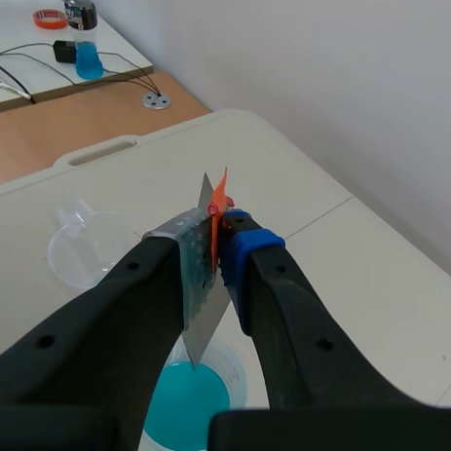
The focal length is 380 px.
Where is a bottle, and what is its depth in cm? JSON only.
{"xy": [79, 7], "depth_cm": 86.6}
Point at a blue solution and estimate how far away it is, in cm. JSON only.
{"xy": [88, 60], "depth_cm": 98.3}
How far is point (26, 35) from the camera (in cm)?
107.1
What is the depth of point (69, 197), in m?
0.491
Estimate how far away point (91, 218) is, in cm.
38.7
